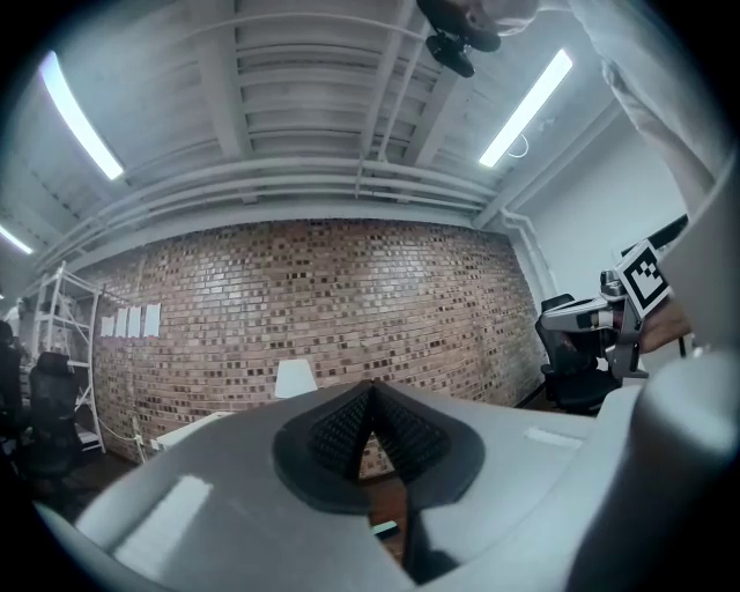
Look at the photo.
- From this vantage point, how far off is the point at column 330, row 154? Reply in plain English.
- Along the camera's viewing axis, the point at column 330, row 154 is 150 centimeters out.
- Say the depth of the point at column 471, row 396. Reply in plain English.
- The camera is separated from the point at column 471, row 396 by 136 centimeters.
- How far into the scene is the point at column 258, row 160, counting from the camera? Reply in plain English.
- The estimated depth of the point at column 258, row 160 from the camera is 103 centimeters.
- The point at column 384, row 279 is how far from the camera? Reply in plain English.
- The point at column 384, row 279 sits 154 centimeters from the camera.
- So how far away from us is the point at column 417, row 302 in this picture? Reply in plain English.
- As far as I can tell, the point at column 417, row 302 is 154 centimeters from the camera.
